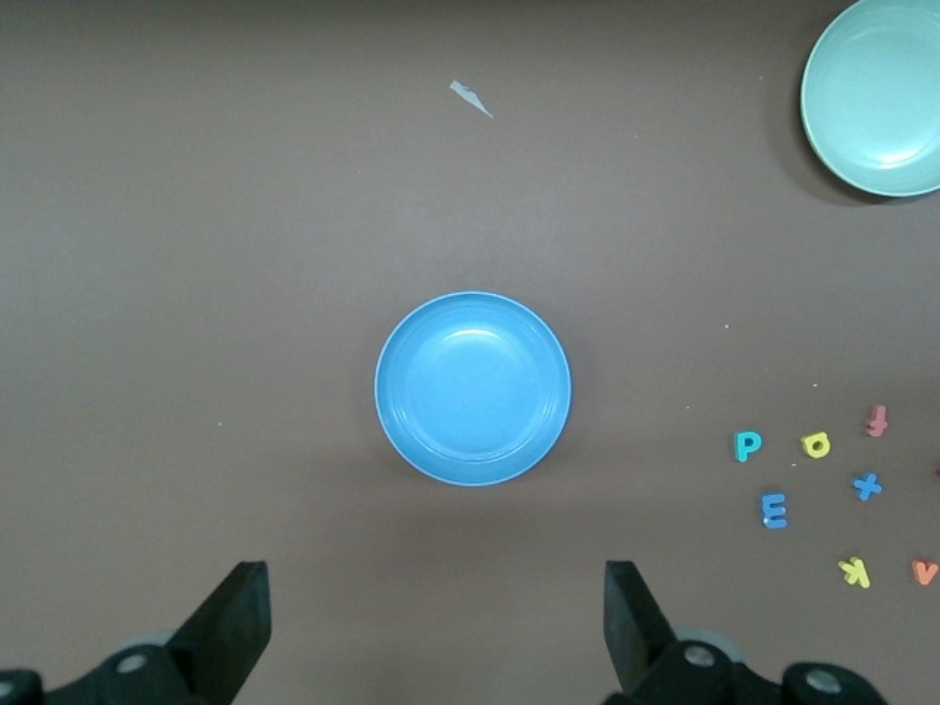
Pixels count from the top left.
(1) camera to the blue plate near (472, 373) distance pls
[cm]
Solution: ~59.0 centimeters.
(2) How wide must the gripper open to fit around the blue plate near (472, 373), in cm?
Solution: ~19.7 centimeters.
